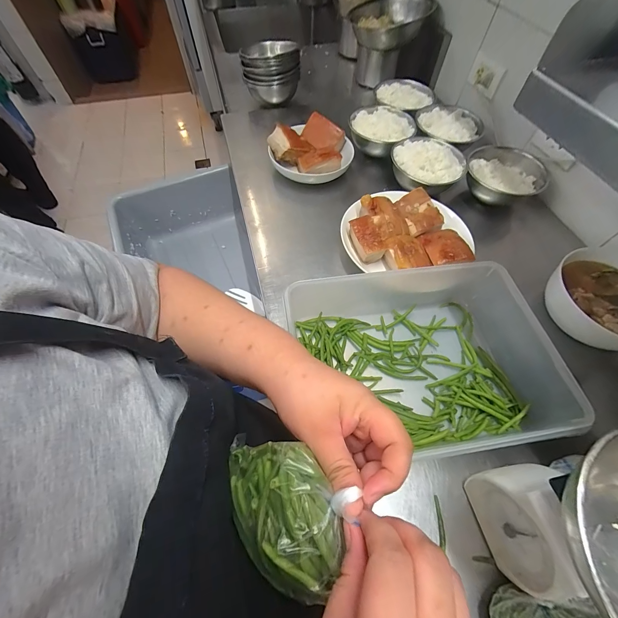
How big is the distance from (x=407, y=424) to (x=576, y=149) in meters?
0.384

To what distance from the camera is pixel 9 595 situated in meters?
0.109

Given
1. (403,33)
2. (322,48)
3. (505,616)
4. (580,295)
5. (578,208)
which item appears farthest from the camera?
(322,48)

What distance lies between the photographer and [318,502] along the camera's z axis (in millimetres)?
183

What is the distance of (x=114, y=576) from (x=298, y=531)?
9.5 cm

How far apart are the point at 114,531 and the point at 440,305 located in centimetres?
53.6

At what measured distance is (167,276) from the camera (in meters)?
0.337

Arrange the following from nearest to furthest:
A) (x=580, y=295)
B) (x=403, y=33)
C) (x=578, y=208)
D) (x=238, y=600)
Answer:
(x=238, y=600) < (x=580, y=295) < (x=578, y=208) < (x=403, y=33)

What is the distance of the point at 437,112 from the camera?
0.748m

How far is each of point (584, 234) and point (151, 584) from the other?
0.842 metres

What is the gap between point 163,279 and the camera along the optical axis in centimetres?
33.3

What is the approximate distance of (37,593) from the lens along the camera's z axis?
11.2 centimetres

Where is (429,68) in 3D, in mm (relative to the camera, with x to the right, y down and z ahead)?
(391, -783, 943)

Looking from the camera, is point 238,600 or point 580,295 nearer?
point 238,600

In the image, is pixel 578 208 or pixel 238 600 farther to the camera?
pixel 578 208

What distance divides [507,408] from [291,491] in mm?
404

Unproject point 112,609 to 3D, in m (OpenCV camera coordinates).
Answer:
(-0.089, 0.136, 0.131)

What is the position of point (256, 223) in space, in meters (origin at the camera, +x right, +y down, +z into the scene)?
(-0.116, -0.189, 0.635)

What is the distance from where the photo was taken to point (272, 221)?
0.677 metres

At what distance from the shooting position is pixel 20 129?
1.752 meters

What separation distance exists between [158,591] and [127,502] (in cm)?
4.4

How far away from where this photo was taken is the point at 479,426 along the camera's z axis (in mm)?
430

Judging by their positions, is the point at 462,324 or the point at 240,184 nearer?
the point at 462,324
